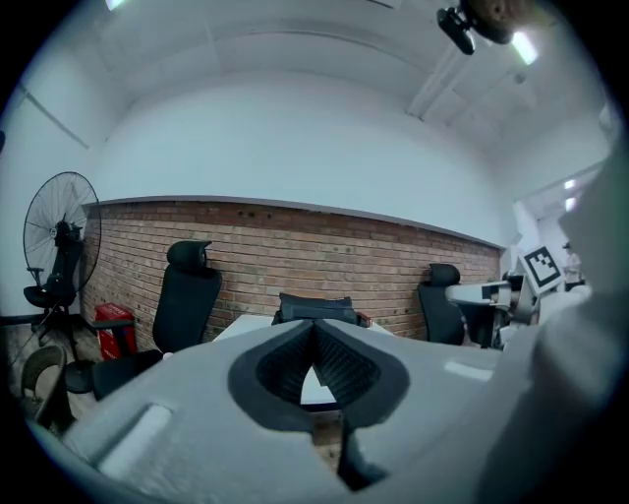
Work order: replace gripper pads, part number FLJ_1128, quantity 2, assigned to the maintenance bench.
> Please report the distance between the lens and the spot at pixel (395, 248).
39.2 inches
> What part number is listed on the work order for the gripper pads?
The part number listed is FLJ_1128.
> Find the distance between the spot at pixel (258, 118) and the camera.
32.0 inches
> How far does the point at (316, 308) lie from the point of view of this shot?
21.4 inches
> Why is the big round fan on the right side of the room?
The big round fan is actually on the left side of the room.
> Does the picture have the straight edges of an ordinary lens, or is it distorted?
Strongly distorted, like a fisheye lens
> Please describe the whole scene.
A wide, curved view from a gripper looks across a white table in a room with a brick lower wall and a white upper wall. Black office chairs with headrests stand near the wall, and a large round fan is on the left. On the right there is a white device with a black and white square marker.
